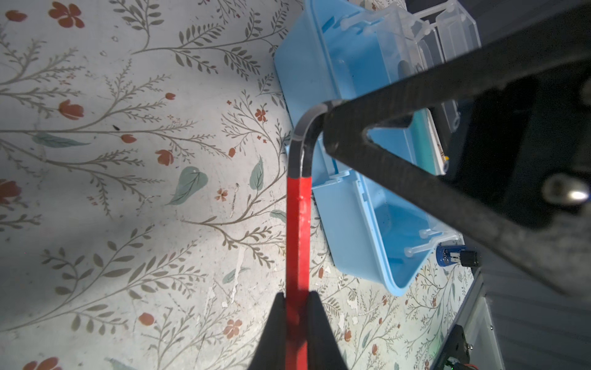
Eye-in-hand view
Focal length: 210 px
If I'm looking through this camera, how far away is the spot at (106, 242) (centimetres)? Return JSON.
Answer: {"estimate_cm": 13.3}
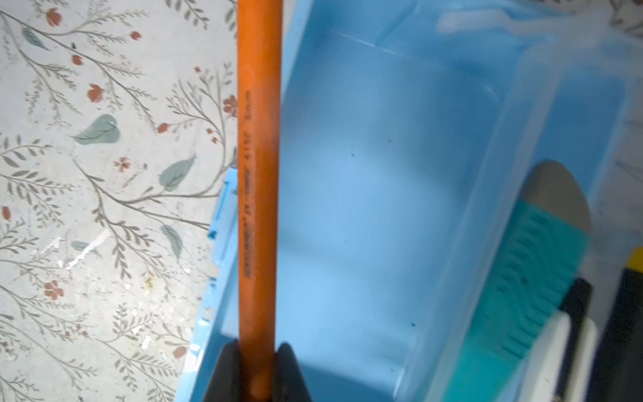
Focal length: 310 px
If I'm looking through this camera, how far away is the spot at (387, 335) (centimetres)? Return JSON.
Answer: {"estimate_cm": 23.6}
